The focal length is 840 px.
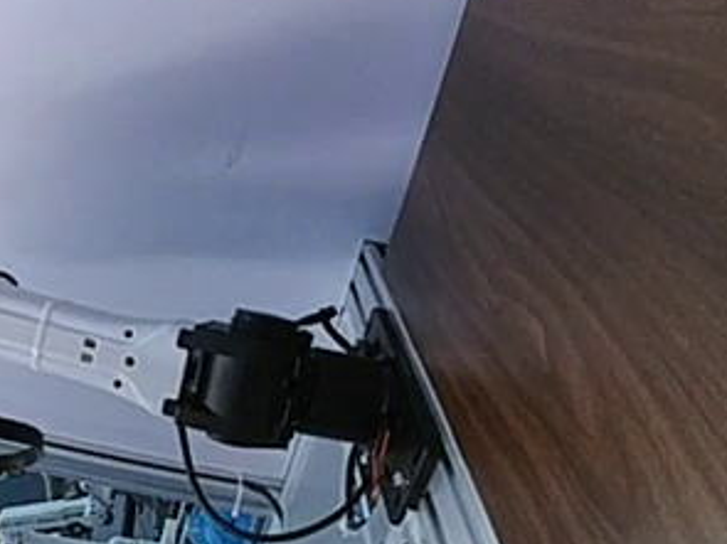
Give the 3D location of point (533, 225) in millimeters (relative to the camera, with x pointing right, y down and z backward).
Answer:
(93, -26, -450)

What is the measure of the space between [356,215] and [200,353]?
0.265m

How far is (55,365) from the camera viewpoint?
1.704 ft

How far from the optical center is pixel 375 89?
0.705 meters

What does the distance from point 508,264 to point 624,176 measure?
11.8 cm

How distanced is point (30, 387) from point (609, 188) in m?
0.612

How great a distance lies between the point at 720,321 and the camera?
0.282m

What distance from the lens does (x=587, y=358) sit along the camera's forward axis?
14.38 inches

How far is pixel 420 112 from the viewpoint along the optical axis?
72.0cm

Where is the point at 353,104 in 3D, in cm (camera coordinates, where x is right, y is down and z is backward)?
(-0.8, -14.3, -70.8)

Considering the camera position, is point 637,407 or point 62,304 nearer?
point 637,407

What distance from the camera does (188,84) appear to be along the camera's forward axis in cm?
68.3

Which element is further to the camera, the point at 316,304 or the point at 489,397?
the point at 316,304

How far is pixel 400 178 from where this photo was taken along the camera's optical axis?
744mm

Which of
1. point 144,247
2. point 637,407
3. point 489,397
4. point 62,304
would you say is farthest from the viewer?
point 144,247

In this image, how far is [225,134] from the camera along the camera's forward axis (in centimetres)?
70.3

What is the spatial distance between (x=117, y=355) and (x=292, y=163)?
10.53 inches

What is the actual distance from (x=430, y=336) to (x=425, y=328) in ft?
0.035

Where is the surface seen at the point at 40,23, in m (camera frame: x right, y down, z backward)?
(-0.267, -0.211, -0.644)

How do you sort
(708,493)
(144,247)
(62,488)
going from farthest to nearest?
(62,488) > (144,247) > (708,493)

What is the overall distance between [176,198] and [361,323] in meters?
0.196

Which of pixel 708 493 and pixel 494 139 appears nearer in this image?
pixel 708 493

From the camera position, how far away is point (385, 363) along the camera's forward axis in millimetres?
586
